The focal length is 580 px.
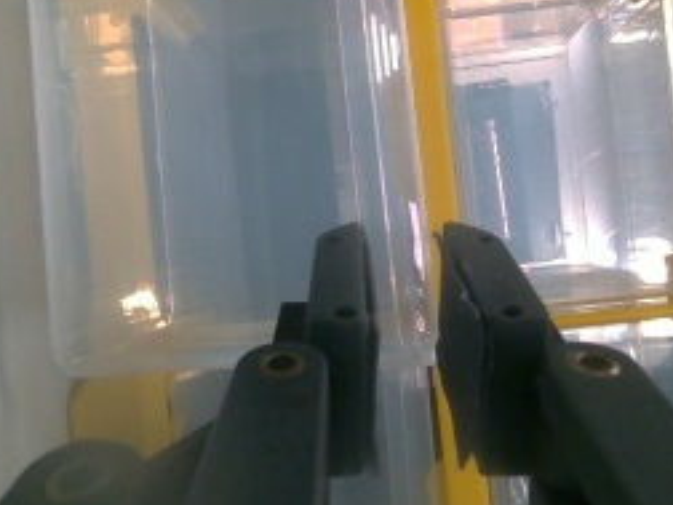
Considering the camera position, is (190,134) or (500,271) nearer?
(500,271)

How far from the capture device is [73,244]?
0.149 meters

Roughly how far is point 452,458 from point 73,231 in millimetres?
119

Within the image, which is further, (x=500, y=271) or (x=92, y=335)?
(x=92, y=335)

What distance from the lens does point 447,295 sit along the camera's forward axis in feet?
0.283

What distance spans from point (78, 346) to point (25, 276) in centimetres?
2.2

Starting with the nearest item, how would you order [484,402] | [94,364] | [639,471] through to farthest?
1. [639,471]
2. [484,402]
3. [94,364]

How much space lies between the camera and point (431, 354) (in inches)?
3.54

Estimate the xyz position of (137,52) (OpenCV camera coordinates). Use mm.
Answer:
(-58, -58, 169)

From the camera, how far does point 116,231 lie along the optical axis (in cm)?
16.5

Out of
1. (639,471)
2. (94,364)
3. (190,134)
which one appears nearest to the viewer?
(639,471)

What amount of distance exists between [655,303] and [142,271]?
149 mm

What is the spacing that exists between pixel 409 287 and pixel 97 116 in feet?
0.371

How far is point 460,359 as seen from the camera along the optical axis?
81mm

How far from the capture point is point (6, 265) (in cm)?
13.9

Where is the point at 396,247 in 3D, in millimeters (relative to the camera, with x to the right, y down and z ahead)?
(9, -1, 89)

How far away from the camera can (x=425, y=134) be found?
0.541 ft

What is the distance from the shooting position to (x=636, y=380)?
6.6 cm

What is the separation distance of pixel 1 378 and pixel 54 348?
0.074 feet

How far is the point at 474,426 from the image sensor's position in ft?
0.254

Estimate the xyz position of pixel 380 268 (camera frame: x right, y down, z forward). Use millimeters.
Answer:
(7, 2, 89)

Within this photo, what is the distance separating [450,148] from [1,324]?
0.124 meters

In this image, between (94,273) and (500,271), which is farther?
(94,273)
